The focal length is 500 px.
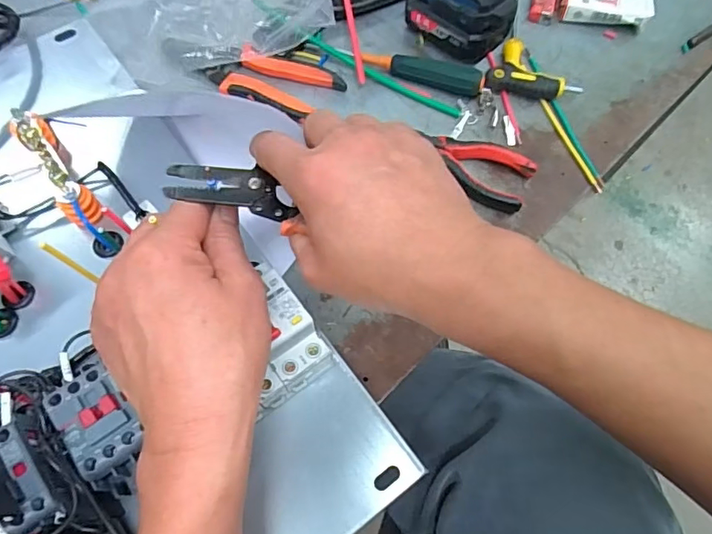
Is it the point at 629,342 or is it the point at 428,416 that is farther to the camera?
the point at 428,416

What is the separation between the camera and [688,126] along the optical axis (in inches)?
47.05

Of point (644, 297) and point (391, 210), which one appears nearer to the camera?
point (391, 210)

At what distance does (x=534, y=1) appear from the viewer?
52.1 cm

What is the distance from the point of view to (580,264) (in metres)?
1.09

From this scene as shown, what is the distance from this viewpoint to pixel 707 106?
46.73 inches

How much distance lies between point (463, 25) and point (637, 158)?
0.92 metres

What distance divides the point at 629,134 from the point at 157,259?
0.43m

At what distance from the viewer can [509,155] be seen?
44.0 centimetres

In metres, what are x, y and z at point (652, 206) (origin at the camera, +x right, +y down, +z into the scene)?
(0.697, -0.142, 1.169)

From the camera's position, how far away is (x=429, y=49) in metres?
0.50

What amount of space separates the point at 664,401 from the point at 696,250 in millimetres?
1124

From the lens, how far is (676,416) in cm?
21.2

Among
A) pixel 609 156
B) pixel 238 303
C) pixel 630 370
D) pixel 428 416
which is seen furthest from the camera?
pixel 609 156

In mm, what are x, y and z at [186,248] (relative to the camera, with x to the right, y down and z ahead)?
(-84, -9, 254)

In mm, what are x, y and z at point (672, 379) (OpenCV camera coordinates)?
(136, 48, 211)

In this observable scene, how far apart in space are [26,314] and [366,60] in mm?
358

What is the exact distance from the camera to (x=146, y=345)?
24.1 centimetres

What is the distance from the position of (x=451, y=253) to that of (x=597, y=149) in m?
0.31

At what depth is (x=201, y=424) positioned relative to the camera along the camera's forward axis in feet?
0.77

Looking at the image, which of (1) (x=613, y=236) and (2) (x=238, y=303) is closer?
(2) (x=238, y=303)

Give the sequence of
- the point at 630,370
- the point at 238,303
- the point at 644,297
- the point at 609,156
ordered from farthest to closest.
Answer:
1. the point at 644,297
2. the point at 609,156
3. the point at 238,303
4. the point at 630,370

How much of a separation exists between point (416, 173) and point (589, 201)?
1.03 meters
